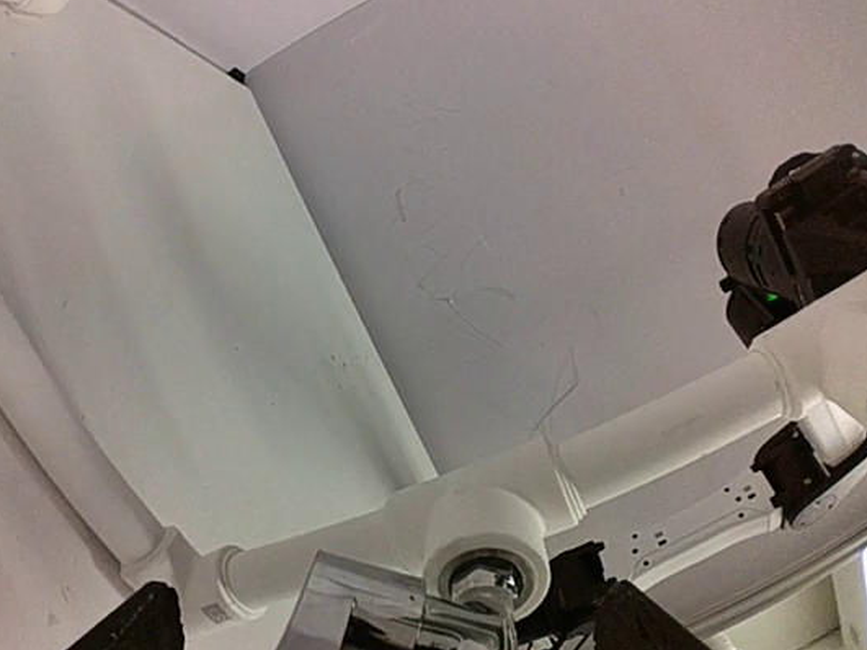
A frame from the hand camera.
Operator: Suppose the pipe seen at (0,351) gets bumped leftward in the photo. Does that move it toward the centre?
Robot: no
Operator: If the photo is flipped horizontally, on which side of the pipe seen at (0,351) would the faucet seen at (366,621) appear: right or left?
Robot: left
Operator: With only the camera's flash as light, would the faucet seen at (366,621) receive more flash light than the pipe seen at (0,351)?
Robot: yes
